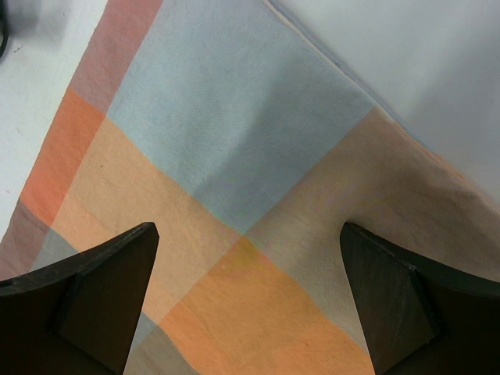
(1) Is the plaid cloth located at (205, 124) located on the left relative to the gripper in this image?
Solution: Yes
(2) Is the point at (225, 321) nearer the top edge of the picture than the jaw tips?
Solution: No
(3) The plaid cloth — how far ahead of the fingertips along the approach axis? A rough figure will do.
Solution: 5cm
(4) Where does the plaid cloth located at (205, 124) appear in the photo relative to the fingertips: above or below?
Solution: Above
